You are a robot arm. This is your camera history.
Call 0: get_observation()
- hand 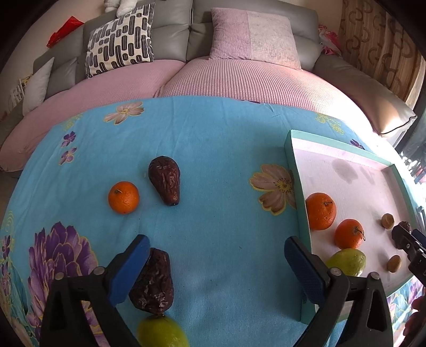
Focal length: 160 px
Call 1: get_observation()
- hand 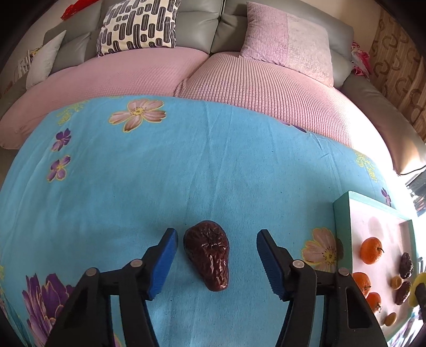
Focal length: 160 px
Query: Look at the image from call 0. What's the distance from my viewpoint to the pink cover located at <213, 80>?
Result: 0.364 m.
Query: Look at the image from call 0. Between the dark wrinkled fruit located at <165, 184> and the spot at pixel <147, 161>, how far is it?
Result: 0.064 m.
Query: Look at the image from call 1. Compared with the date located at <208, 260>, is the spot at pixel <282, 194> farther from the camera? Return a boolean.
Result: True
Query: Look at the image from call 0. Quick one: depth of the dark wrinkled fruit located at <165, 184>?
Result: 0.159 m.
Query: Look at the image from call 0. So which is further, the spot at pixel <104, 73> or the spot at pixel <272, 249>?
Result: The spot at pixel <104, 73>.
